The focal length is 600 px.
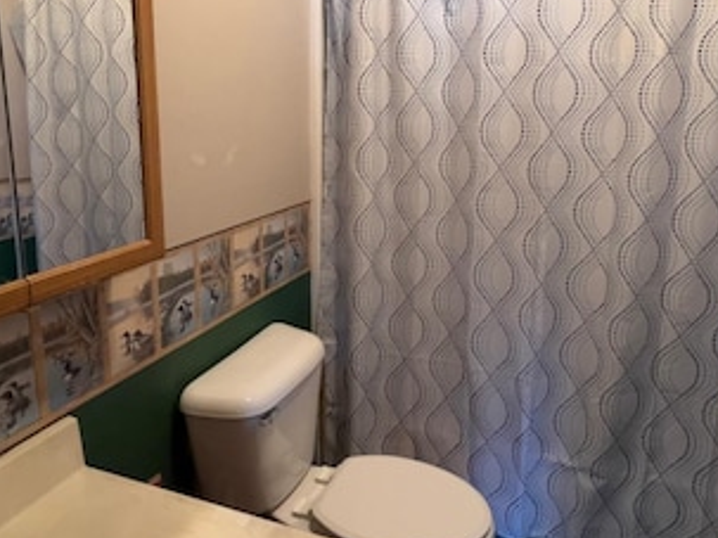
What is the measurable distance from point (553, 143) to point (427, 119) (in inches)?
13.8

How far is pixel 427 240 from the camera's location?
1763mm

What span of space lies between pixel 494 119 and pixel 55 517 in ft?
4.32

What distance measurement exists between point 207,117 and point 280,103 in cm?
35

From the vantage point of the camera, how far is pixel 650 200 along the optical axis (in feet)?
4.99

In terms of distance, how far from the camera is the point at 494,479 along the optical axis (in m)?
1.92

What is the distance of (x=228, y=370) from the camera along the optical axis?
54.8 inches

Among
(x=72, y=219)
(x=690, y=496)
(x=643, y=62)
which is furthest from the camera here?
(x=690, y=496)

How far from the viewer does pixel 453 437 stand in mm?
1917

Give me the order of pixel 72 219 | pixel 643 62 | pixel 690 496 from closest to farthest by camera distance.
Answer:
pixel 72 219 → pixel 643 62 → pixel 690 496

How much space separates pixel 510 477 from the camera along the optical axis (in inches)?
75.2

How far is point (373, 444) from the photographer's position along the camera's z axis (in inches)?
79.1

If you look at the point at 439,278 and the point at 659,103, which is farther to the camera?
the point at 439,278

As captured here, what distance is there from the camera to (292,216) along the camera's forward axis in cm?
173

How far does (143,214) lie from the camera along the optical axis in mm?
1103

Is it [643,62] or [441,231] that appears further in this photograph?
[441,231]

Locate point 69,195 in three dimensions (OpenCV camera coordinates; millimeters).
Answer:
(-476, -126, 985)

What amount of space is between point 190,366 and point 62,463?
37 centimetres

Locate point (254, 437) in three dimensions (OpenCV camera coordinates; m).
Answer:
(-0.23, 0.36, 1.35)

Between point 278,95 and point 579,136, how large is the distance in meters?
0.81

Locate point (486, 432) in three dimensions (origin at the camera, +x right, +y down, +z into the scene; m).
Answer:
(0.40, 0.49, 1.87)

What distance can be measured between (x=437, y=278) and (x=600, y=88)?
69 centimetres

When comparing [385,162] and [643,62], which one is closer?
[643,62]
